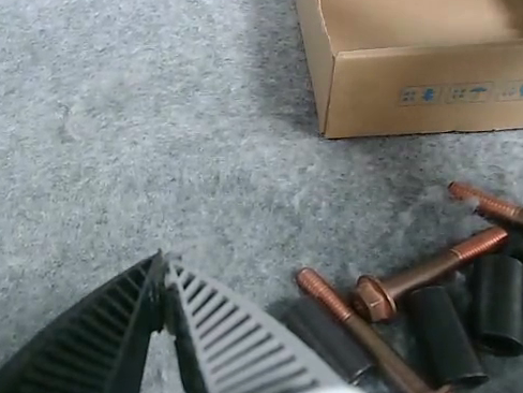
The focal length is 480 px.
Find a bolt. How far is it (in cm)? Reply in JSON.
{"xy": [372, 346], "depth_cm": 18.0}
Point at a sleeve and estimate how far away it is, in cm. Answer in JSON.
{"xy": [444, 335], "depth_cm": 17.4}
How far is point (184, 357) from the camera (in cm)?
10.1
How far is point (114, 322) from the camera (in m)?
0.105
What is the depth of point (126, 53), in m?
0.335
